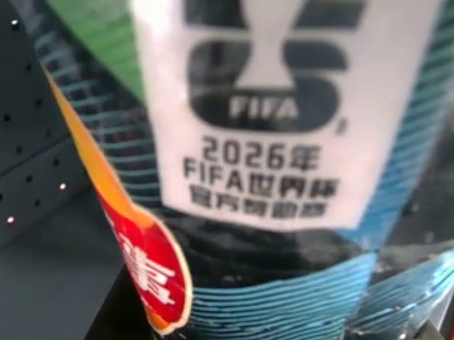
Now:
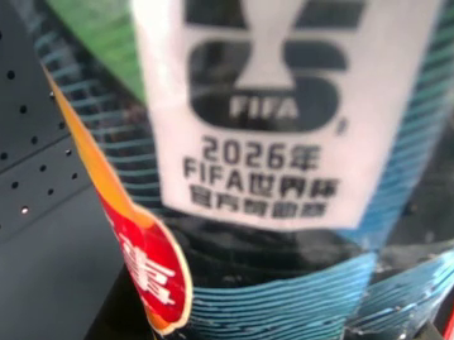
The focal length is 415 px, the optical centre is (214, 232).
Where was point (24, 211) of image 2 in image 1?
[10, 220]
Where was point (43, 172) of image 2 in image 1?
[29, 182]
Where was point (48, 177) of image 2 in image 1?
[35, 187]
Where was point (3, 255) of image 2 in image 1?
out of view
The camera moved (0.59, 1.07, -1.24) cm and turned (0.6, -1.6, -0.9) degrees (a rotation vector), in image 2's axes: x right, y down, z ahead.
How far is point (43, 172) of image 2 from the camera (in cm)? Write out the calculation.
Same point in image 1: (29, 182)
Lens distortion: small
Corrected for the turn = (29, 182) rotated by (-0.6, 1.6, 0.9) degrees = (44, 184)
Disparity in y = 184 − 172 = 12 px
Pixels from centre = 184 − 232 = -48 px
Depth = (focal length × move down − pixels from centre × move ahead) / disparity = (415 × 1.07 − (-48) × (-1.24)) / 12 = (444.05 − 59.52) / 12 = 384.53 / 12 = 32.0 cm
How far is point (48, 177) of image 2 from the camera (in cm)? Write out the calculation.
Same point in image 1: (35, 187)
Lens distortion: small
Corrected for the turn = (35, 187) rotated by (-0.6, 1.6, 0.9) degrees = (49, 189)
Disparity in y = 189 − 177 = 12 px
Pixels from centre = 189 − 232 = -43 px
Depth = (focal length × move down − pixels from centre × move ahead) / disparity = (415 × 1.07 − (-43) × (-1.24)) / 12 = (444.05 − 53.32) / 12 = 390.73 / 12 = 32.6 cm
